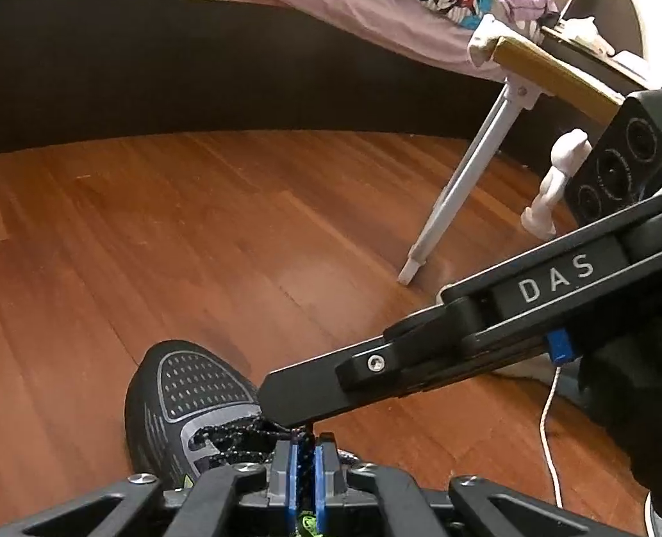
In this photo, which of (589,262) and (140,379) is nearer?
(589,262)

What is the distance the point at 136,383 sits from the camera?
287 millimetres

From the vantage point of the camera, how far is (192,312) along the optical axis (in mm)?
424

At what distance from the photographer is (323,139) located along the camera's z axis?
37.73 inches

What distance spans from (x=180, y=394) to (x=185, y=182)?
41.4cm

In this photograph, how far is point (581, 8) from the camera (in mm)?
1433

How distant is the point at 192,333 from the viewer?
1.322 ft

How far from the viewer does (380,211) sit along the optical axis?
2.451 feet

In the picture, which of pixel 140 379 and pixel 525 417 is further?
pixel 525 417

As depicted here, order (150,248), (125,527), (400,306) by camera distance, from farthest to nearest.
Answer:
1. (400,306)
2. (150,248)
3. (125,527)

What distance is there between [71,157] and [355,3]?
610 millimetres

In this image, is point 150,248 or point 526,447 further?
point 150,248

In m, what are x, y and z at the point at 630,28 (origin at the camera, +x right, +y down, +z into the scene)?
(1.132, -0.947, 1.385)

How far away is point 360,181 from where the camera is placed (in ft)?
2.712

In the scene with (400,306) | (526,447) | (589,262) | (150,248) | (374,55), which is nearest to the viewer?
(589,262)

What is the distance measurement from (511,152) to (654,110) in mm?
1527

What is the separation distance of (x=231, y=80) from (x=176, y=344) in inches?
23.48

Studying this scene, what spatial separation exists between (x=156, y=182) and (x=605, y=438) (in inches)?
25.65

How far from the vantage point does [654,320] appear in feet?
0.439

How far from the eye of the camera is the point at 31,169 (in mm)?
537

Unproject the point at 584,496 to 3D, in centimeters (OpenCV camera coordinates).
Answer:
(25.8, 21.7, 38.9)

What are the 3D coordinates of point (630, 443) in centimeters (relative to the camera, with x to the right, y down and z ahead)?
(11.6, 6.2, 14.8)

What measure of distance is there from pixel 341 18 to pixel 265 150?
314 mm
